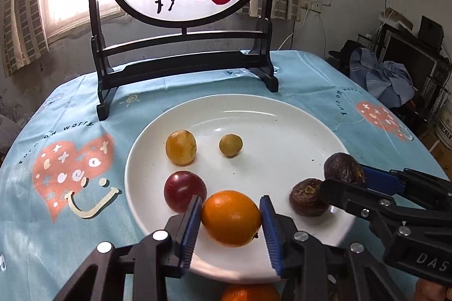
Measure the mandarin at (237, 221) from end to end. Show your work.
Physical size ≈ 3.7 cm
Endpoints: (204, 203), (257, 232)
Size in the image = sqrt((257 - 204)^2 + (232 - 203)^2) = 60 px
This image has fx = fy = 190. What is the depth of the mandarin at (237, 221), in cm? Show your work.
Distance from the camera = focal length * physical size / size in the image = 190 * 3.7 / 60 = 11.7 cm
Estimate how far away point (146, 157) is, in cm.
20.5
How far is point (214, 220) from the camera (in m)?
0.107
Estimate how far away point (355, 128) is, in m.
0.286
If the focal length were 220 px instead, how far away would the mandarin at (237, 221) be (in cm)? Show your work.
Distance from the camera = focal length * physical size / size in the image = 220 * 3.7 / 60 = 13.6 cm
